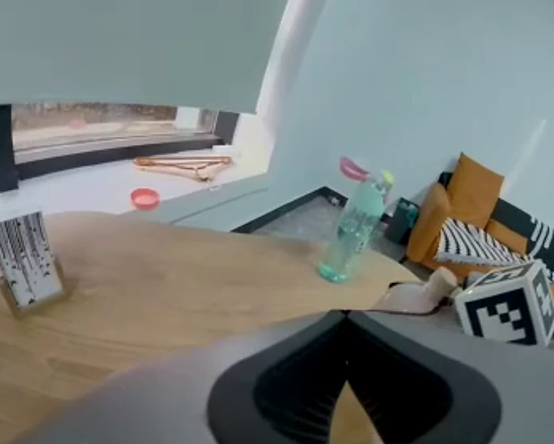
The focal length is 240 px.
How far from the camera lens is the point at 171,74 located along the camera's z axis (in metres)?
0.685

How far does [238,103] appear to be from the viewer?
0.937 metres

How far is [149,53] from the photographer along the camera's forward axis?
59.5 centimetres

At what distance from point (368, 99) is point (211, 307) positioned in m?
1.843

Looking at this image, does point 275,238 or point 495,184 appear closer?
point 275,238

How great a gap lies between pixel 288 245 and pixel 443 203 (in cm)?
105.9

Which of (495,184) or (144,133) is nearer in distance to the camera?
(144,133)

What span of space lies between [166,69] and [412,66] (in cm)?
166.7

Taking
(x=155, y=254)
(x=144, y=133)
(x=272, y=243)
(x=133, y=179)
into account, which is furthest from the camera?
(x=144, y=133)

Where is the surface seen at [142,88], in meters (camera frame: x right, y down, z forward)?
(-0.420, -0.377, 0.650)

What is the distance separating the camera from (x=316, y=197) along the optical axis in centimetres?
202.0

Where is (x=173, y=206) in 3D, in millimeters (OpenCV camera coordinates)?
(-328, -43, 770)

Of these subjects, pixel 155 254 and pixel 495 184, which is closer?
pixel 155 254

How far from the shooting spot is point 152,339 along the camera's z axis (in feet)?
1.111

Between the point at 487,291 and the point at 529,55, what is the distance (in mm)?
2130

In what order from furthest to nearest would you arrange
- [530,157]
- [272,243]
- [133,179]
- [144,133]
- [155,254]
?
1. [530,157]
2. [144,133]
3. [133,179]
4. [272,243]
5. [155,254]

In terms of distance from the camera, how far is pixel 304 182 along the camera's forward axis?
1631mm

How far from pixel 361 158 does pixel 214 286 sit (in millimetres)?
1734

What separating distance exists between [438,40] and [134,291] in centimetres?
214.2

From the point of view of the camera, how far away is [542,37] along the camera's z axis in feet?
2.414

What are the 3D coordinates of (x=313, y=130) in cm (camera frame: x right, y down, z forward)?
(19.4, -52.3, 130.1)

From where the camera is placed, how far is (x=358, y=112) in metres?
1.726

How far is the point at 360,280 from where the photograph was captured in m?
0.553
